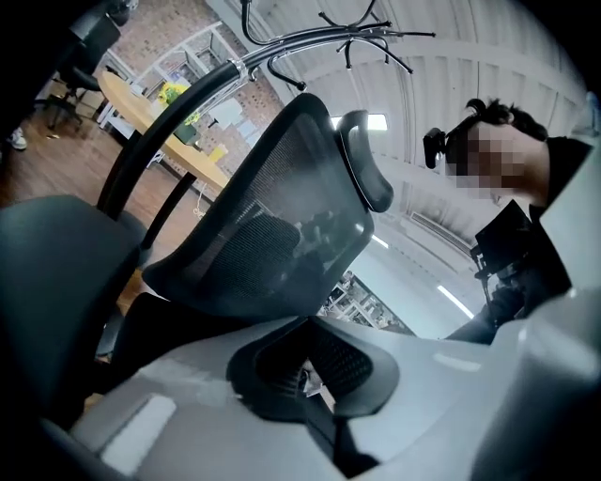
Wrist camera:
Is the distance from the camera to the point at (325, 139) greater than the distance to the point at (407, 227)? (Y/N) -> N.
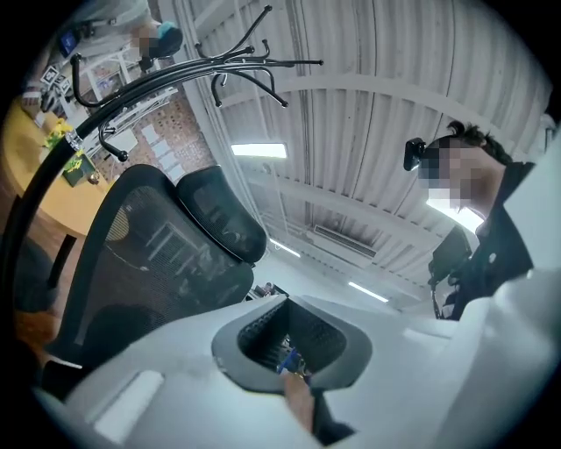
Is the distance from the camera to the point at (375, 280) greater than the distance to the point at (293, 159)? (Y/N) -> Y.
